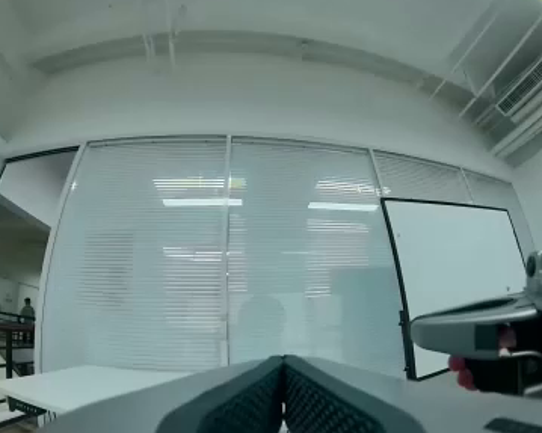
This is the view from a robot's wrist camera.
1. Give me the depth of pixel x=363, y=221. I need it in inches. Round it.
53 inches
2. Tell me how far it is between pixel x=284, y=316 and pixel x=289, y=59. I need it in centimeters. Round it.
225 centimeters
